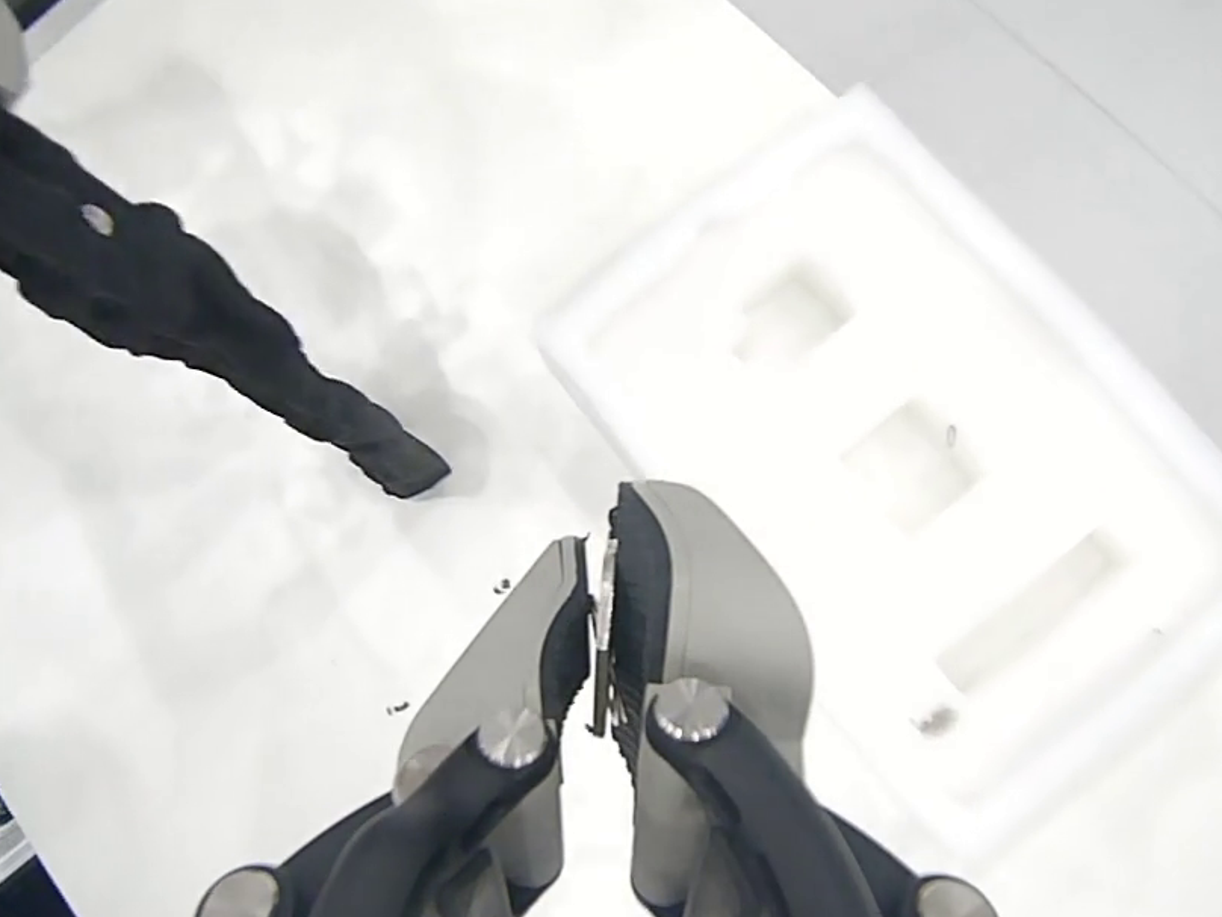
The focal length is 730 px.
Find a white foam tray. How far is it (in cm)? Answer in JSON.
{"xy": [1012, 547], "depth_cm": 32.1}
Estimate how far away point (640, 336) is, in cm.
34.3
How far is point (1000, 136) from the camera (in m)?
1.022
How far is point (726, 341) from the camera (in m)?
0.344
